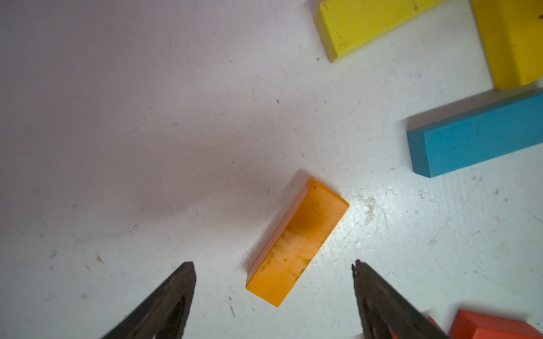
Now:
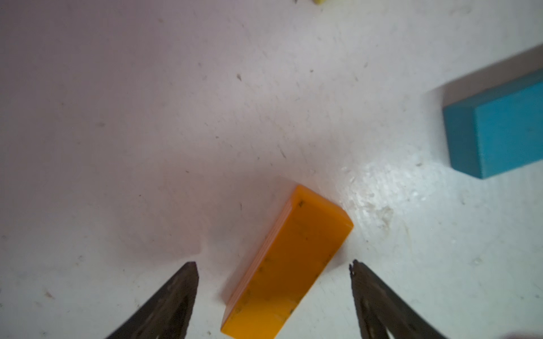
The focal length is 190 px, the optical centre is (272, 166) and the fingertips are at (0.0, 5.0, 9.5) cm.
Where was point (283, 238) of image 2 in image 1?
[300, 212]
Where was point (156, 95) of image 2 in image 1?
[219, 107]
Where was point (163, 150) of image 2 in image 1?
[217, 146]
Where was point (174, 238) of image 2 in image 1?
[214, 212]
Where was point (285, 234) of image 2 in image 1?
[302, 209]
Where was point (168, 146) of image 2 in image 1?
[222, 143]
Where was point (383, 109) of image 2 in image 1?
[369, 130]
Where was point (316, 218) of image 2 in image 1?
[324, 199]
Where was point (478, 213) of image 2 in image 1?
[432, 205]
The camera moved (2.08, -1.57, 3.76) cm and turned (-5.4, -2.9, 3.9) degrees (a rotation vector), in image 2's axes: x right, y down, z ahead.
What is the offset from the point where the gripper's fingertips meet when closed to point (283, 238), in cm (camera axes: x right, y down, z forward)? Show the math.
Same point in image 1: (300, 212)
Lens distortion: small
Without the rotation = (300, 212) rotated by (5.4, 2.9, -3.9) degrees = (312, 191)
Shift in y = 191 − 238 = -47 px
Pixels from centre = 191 − 166 = 25 px
Depth = (focal length × move down − pixels from centre × move ahead) ÷ shift = (190 × (-1.57) − 25 × 3.76) ÷ (-47) = (-298.3 − 94) ÷ (-47) = -392.3 ÷ (-47) = 8.3 cm
Right of the camera ≈ 0.4 cm
Down from the camera ≈ 2.9 cm
Offset = (right, down, depth) − fingertips = (0.4, 2.9, 8.3) − (0.0, 5.0, 9.5) = (0.4, -2.1, -1.2) cm
Between the fingers? no
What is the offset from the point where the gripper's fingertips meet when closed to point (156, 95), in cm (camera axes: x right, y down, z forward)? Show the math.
Same point in image 1: (219, 107)
Lens distortion: small
Without the rotation = (219, 107) rotated by (5.4, 2.9, -3.9) degrees = (223, 91)
Shift in x = 223 − 156 = 67 px
Pixels from centre = 223 − 272 = -49 px
Depth = (focal length × move right − pixels from centre × move ahead) ÷ shift = (190 × 2.08 − (-49) × 3.76) ÷ 67 = (395.2 − (-184.24)) ÷ 67 = 579.44 ÷ 67 = 8.6 cm
Right of the camera = (x − centre x) × depth ÷ focal length = (156 − 272) × 8.6 ÷ 190 = -5.3 cm
Down from the camera = (y − centre y) × depth ÷ focal length = (95 − 166) × 8.6 ÷ 190 = -3.2 cm
Offset = (right, down, depth) − fingertips = (-5.3, -3.2, 8.6) − (0.0, 5.0, 9.5) = (-5.3, -8.2, -0.9) cm
Between the fingers? no
